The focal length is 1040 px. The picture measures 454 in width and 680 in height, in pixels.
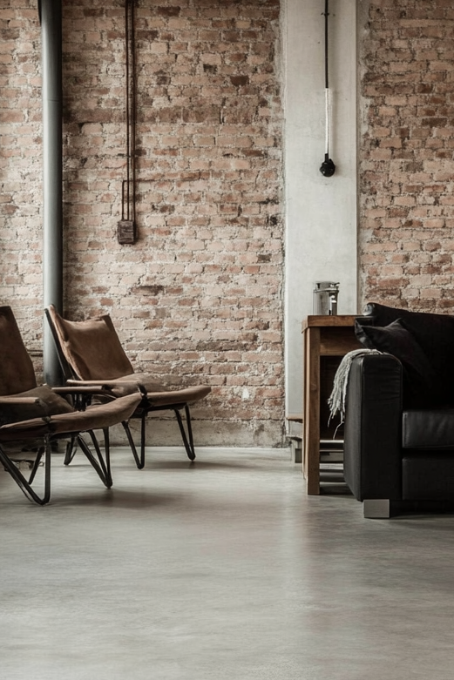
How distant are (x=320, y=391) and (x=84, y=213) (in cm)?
262

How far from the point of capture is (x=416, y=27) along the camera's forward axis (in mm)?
7481

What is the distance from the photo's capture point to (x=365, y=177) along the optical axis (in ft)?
24.6

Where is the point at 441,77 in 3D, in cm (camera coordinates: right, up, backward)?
(154, 189, -749)

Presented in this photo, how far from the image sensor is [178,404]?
6.62 metres

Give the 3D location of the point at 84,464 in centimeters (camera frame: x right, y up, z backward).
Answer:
(-93, -82, -679)

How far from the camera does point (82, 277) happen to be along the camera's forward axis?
7.53 metres

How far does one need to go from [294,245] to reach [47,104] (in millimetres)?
2006

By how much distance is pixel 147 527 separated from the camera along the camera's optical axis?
179 inches

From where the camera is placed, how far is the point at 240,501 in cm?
528

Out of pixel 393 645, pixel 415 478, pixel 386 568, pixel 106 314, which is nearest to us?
pixel 393 645

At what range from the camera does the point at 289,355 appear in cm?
747

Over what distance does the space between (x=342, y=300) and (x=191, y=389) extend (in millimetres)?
1387

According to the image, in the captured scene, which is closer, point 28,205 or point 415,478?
point 415,478

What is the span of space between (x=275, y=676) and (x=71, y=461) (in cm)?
441

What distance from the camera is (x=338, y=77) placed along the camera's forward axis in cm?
745

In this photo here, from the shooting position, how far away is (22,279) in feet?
24.7

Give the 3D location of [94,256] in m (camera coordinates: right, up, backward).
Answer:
(-0.96, 0.61, -7.53)

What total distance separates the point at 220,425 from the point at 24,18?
3267 millimetres

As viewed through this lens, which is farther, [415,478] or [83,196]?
[83,196]

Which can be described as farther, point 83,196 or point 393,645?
point 83,196

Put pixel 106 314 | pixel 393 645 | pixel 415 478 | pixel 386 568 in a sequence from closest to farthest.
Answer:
pixel 393 645 → pixel 386 568 → pixel 415 478 → pixel 106 314

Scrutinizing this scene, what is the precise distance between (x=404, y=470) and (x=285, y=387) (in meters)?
2.76
